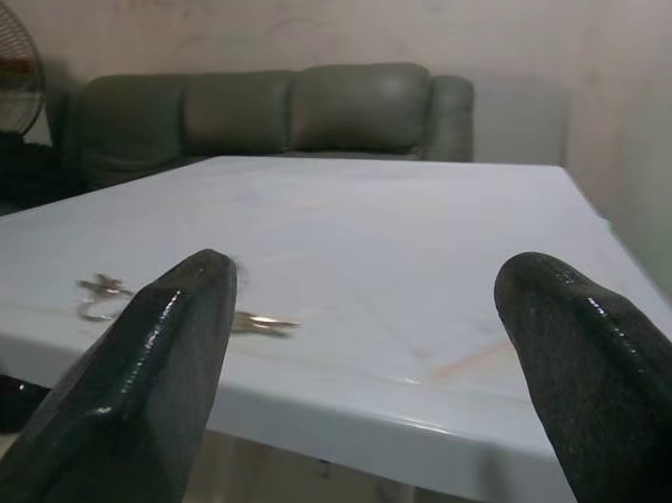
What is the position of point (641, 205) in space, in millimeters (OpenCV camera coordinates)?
(626, -95, 926)

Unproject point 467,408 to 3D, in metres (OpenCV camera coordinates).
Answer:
(0.066, 0.080, 0.231)

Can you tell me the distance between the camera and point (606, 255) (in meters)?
0.42

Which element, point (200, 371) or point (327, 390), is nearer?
point (200, 371)

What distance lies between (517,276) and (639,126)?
1.12 meters

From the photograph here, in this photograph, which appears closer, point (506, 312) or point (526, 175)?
point (506, 312)

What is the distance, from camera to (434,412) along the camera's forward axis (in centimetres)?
23.0

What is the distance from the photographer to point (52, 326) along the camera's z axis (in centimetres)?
31.8

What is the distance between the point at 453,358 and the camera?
0.891 feet

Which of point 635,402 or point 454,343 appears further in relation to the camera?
point 454,343

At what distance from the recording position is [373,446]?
22.8cm

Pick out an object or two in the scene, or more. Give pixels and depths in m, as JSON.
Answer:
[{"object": "keys", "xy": [257, 323], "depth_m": 0.314}]

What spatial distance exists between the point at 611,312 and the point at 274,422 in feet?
0.68

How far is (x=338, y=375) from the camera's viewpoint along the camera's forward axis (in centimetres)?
26.0

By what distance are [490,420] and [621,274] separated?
233mm

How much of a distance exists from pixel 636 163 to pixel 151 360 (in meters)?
1.15

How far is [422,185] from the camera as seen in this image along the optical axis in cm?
73.2

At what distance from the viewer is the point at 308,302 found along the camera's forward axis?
34.2cm
